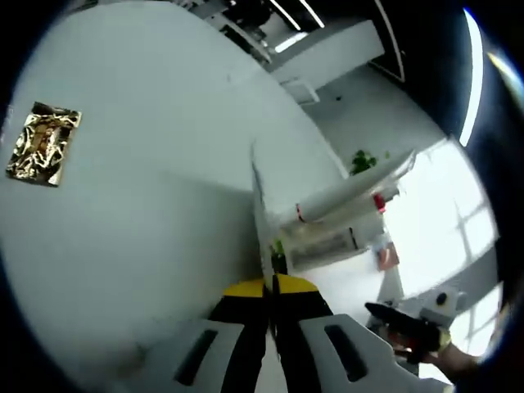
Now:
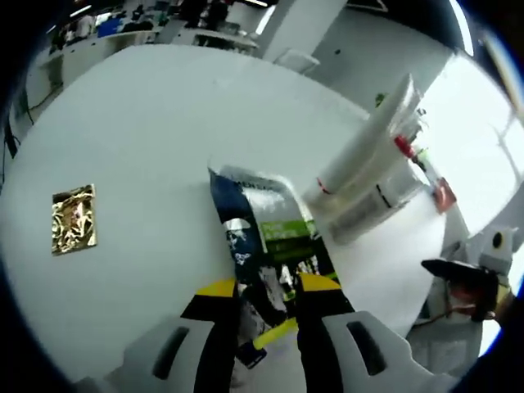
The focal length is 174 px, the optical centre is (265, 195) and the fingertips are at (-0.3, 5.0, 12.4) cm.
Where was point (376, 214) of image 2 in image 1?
[342, 251]
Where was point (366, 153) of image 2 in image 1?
[349, 199]
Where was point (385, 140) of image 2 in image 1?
[367, 193]
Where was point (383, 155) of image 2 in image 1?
[359, 205]
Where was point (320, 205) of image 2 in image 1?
[289, 229]
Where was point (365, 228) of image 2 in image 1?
[325, 261]
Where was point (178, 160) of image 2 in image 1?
[172, 141]
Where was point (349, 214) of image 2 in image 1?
[318, 245]
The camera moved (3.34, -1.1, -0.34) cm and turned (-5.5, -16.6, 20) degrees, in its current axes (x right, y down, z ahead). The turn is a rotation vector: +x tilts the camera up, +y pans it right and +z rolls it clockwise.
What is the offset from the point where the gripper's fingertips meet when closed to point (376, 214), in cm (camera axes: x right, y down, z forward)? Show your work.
In image 1: (342, 251)
Lens distortion: too large to triangulate
Depth ≈ 14.5 cm
Right of the camera ≈ 10.8 cm
Down from the camera ≈ 1.8 cm
From the fingertips = (right, down, depth) − fingertips = (10.8, 1.8, 14.5) − (-0.3, 5.0, 12.4) = (11.1, -3.2, 2.1) cm
Would closing now pinch that exact spot? no
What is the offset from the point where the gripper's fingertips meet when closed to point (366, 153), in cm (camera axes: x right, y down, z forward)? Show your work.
In image 1: (349, 199)
Lens distortion: too large to triangulate
Depth ≈ 14.0 cm
Right of the camera ≈ 9.4 cm
Down from the camera ≈ -3.9 cm
From the fingertips = (right, down, depth) − fingertips = (9.4, -3.9, 14.0) − (-0.3, 5.0, 12.4) = (9.7, -8.9, 1.6) cm
Would closing now pinch that exact spot? no
